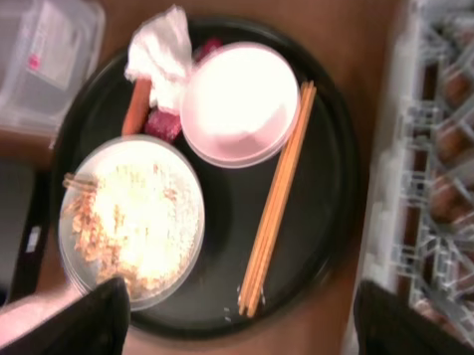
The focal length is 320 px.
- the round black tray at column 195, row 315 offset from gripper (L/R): 4.4 centimeters left
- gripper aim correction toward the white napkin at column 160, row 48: 8.6 centimeters left; 5.1 centimeters up
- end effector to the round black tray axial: 17.6 centimeters
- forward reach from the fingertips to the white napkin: 31.4 centimeters
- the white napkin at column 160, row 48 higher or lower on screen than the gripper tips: higher
